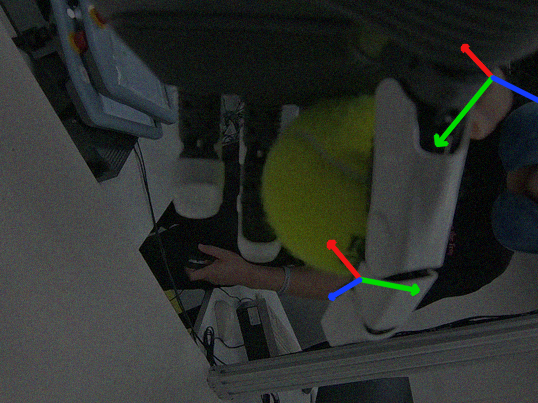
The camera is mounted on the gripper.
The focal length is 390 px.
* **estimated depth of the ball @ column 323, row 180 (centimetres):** 10.8
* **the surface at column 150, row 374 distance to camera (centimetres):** 57.8
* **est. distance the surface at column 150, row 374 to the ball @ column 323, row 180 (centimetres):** 57.4
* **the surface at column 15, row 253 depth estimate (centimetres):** 41.6
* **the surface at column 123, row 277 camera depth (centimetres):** 56.9
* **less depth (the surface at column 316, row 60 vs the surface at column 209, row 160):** surface at column 316, row 60
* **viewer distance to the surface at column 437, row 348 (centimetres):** 61.0
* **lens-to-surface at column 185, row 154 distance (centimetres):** 14.0
